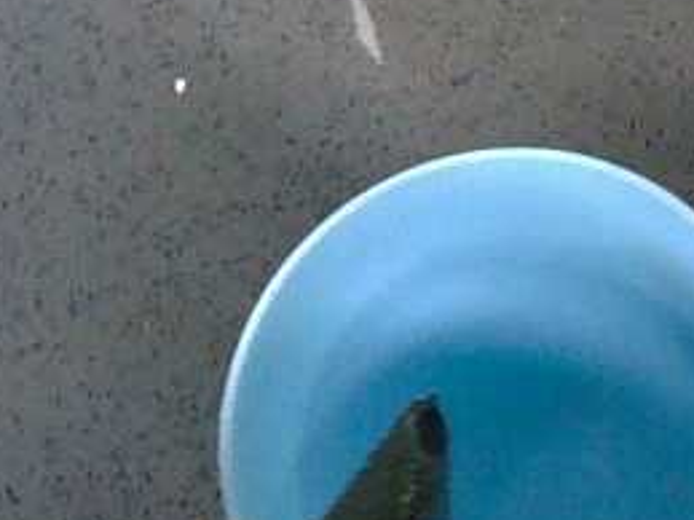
Prompt: What's the distance to the spot at (20, 103) from the camera position?
[a] 0.322 meters
[b] 0.184 meters
Response: a

Prompt: Estimate the camera's range to the spot at (199, 312).
[a] 0.279 meters
[b] 0.607 meters
Response: a

Prompt: What's the camera's distance to the spot at (352, 33)?
[a] 0.204 meters
[b] 0.422 meters
[c] 0.294 meters
Response: c

